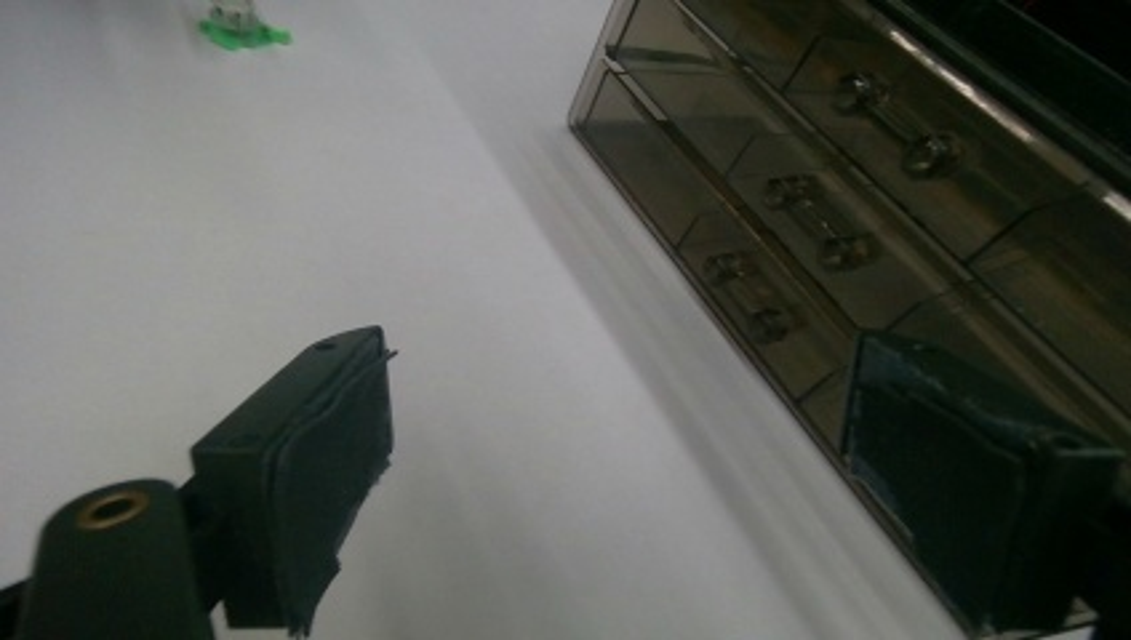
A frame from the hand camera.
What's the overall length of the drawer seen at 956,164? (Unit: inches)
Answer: 2.7
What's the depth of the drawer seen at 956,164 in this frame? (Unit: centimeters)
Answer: 13.7
